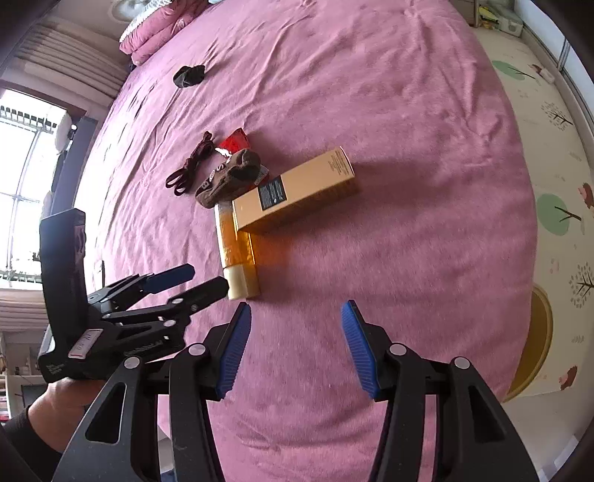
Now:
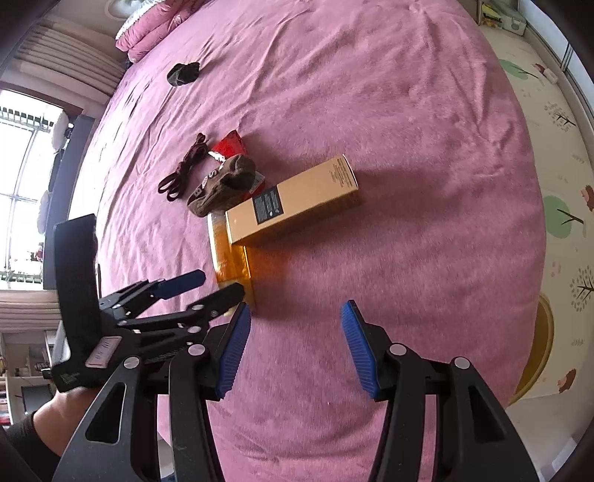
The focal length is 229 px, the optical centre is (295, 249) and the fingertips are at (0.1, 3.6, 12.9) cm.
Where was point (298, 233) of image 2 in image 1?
[299, 221]
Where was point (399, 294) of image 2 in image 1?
[395, 275]
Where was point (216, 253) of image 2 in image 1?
[222, 241]
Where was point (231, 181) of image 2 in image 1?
[238, 173]
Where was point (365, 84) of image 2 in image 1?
[362, 84]
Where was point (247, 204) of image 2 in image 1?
[253, 192]
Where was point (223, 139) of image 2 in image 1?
[229, 136]
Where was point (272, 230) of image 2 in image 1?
[276, 216]
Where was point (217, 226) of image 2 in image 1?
[224, 215]
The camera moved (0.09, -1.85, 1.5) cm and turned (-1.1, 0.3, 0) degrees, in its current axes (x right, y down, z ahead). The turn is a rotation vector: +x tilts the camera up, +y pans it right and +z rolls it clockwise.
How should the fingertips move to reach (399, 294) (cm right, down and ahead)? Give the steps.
Same point in image 1: (395, 275)
Lens distortion: too large to triangulate
Estimated depth ~ 17.4 cm
Right of the camera ~ 8.7 cm
Down from the camera ~ 3.8 cm
From the fingertips = (right, down, depth) - fingertips = (8.7, 3.8, 17.4) - (0.1, 3.6, 12.9) = (8.6, 0.2, 4.5) cm
Would closing now pinch that exact spot? no
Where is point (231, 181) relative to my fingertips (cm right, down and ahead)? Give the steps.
Same point in image 1: (238, 173)
Lens distortion: too large to triangulate
Estimated depth ~ 21.1 cm
Right of the camera ~ -6.2 cm
Down from the camera ~ -6.6 cm
From the fingertips = (right, down, depth) - fingertips = (-6.2, -6.6, 21.1) - (0.1, 3.6, 12.9) = (-6.3, -10.2, 8.2) cm
Would closing now pinch that exact spot? no
